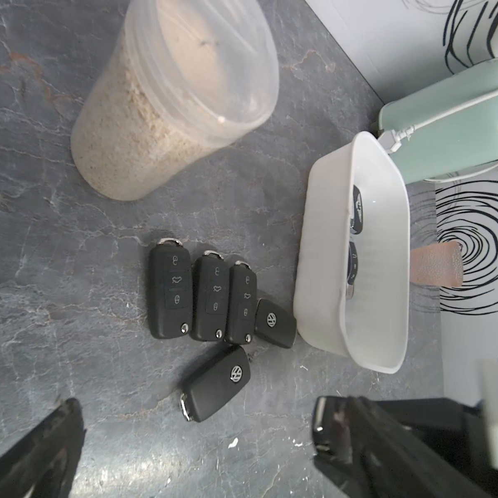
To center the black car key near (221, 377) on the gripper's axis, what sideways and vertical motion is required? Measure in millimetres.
Aligning the claw with the black car key near (221, 377) in the gripper frame takes 6 millimetres to the right and 97 millimetres down.
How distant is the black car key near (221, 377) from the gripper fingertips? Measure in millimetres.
Looks like 136 millimetres.
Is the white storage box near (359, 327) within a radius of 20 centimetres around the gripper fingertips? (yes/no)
no
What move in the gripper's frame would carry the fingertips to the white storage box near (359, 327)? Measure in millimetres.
Shift 201 millimetres to the right, 173 millimetres down and 237 millimetres forward.
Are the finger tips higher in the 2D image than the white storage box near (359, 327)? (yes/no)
No.
